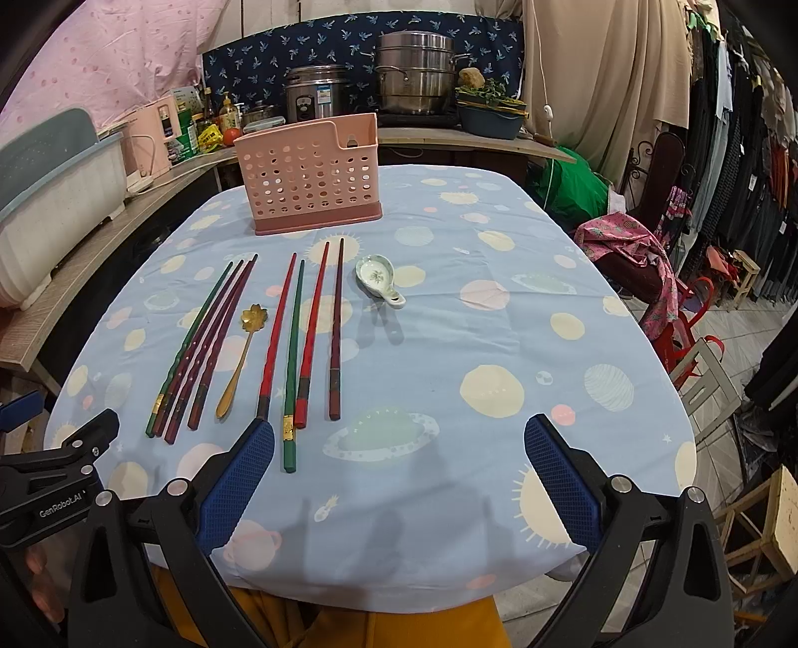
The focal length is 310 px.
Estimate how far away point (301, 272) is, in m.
0.316
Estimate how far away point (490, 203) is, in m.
0.450
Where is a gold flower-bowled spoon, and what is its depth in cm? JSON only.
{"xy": [242, 353], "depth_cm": 24.2}
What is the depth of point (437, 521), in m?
0.153
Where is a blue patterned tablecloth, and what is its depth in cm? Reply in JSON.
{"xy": [473, 324], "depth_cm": 26.1}
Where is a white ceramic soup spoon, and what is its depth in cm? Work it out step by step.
Position in the image: (381, 278)
Opposite edges: (363, 290), (393, 278)
Apparent size = √((393 - 363)² + (290 - 278)²) = 32 px
True size ≈ 3.3 cm
Distance = focal length · true size / apparent size = 310 · 3.3 / 32 = 32.0 cm
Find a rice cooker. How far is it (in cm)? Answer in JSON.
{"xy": [316, 95], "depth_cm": 81.0}
